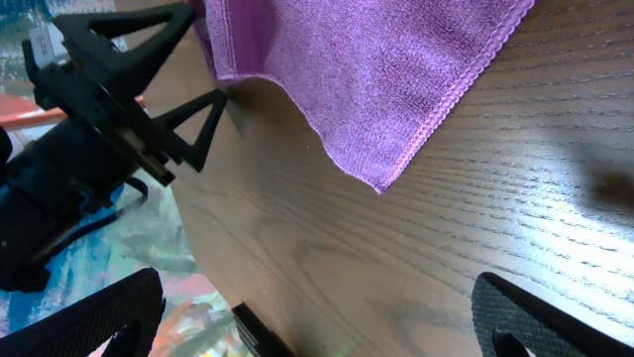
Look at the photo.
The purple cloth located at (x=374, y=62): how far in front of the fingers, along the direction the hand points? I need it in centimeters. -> Along the gripper's pointing direction, the purple cloth located at (x=374, y=62) lies ahead of the fingertips by 8 cm.
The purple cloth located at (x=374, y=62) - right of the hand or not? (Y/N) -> Y.
